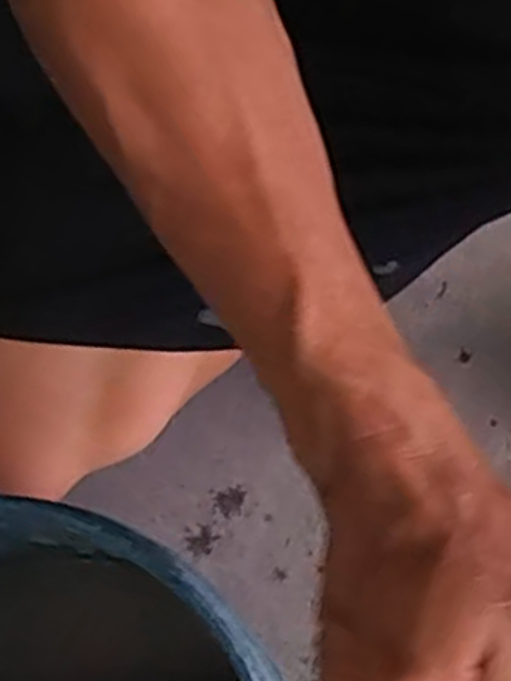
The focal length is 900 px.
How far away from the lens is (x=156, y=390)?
21.00 inches

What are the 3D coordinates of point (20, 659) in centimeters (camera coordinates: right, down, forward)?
(-15.1, 20.9, 59.7)

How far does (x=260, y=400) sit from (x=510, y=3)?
457 mm

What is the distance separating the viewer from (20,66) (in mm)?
618

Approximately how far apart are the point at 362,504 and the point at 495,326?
0.503 m

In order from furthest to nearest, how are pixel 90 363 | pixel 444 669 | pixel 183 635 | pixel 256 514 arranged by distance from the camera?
pixel 256 514
pixel 183 635
pixel 90 363
pixel 444 669

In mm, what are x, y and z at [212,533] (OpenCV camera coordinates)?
(-33, 156, 723)

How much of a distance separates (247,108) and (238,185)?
26mm

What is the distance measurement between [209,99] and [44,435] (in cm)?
27.2

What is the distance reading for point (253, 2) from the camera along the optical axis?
12.83 inches

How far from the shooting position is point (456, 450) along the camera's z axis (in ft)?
0.929

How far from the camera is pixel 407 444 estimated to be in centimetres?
28.2

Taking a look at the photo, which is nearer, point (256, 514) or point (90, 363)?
point (90, 363)

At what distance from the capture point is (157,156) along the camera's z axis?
1.009 ft

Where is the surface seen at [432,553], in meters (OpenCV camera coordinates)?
(0.054, 0.065, 0.264)

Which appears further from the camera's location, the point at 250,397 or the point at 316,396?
the point at 250,397

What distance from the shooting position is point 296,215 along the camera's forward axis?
301 millimetres

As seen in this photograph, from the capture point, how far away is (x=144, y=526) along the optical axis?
0.733 meters

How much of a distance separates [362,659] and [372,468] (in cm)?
5.9

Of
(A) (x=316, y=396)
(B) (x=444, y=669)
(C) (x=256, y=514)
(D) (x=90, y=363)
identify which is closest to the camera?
(B) (x=444, y=669)

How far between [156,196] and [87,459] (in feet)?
0.835

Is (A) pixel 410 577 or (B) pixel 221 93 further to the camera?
(B) pixel 221 93

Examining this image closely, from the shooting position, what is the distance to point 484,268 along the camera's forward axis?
76.2 cm
